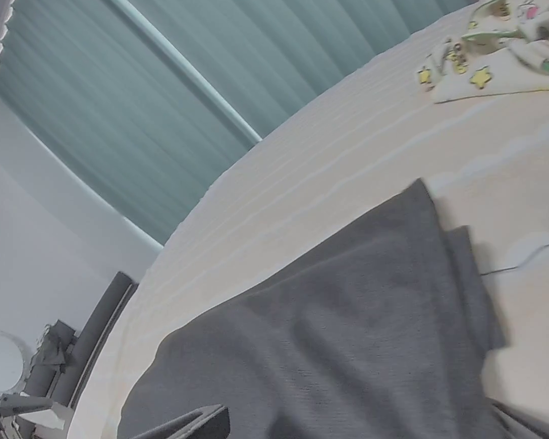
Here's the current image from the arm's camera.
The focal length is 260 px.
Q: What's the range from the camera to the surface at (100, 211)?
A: 232.2 centimeters.
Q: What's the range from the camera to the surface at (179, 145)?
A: 188.2 centimeters.
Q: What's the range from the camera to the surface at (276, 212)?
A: 33.8 centimeters.
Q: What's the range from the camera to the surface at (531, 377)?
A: 4.6 centimeters.
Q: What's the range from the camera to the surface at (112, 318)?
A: 198.9 centimeters.
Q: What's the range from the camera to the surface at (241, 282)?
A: 26.5 centimeters.
